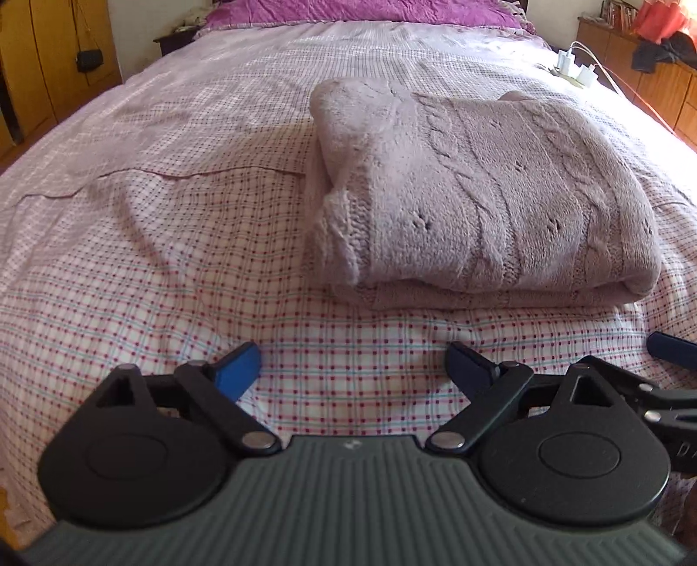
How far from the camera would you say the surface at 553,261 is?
roughly 13.7 cm
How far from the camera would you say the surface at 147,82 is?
roughly 56.3 cm
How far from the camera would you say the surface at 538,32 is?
roughly 158.4 cm
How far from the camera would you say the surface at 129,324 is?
roughly 13.3 cm
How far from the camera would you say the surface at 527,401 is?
roughly 8.2 cm
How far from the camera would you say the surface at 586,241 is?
roughly 14.3 cm
